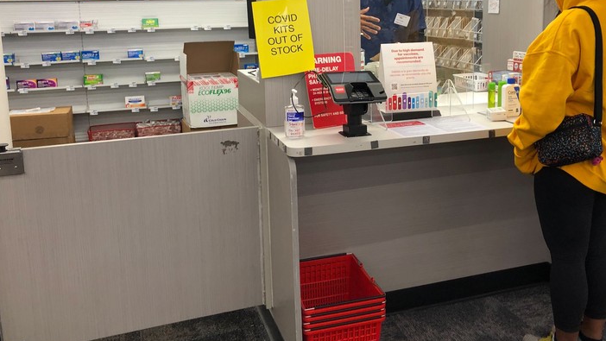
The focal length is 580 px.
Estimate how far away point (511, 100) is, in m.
2.324
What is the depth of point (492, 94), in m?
2.379
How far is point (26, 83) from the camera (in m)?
4.926
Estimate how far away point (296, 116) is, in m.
2.023
